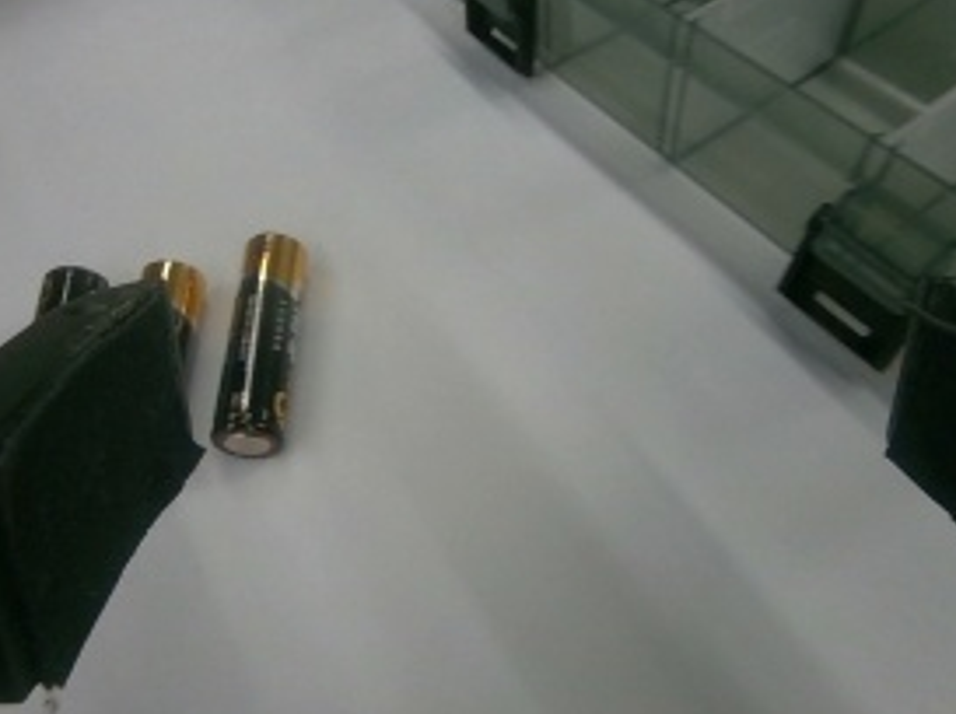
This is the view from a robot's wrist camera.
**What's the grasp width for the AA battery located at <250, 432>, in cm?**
1.3 cm

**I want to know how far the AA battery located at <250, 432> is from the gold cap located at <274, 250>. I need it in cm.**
4.3 cm

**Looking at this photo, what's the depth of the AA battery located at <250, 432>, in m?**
0.147 m

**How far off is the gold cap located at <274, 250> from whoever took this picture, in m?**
0.168 m

